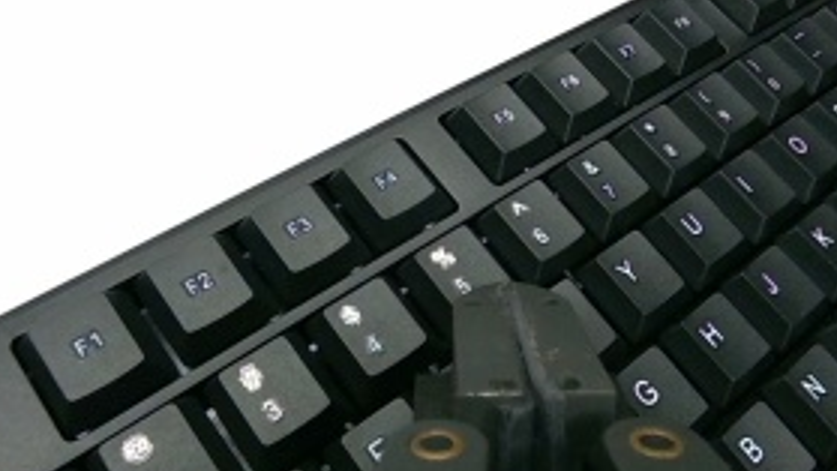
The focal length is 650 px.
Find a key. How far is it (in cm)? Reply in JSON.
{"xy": [94, 358], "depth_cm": 9.8}
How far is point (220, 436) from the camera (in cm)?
9.9
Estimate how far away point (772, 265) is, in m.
0.129
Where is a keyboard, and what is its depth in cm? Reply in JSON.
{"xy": [769, 166], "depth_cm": 14.0}
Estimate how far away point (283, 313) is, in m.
0.111
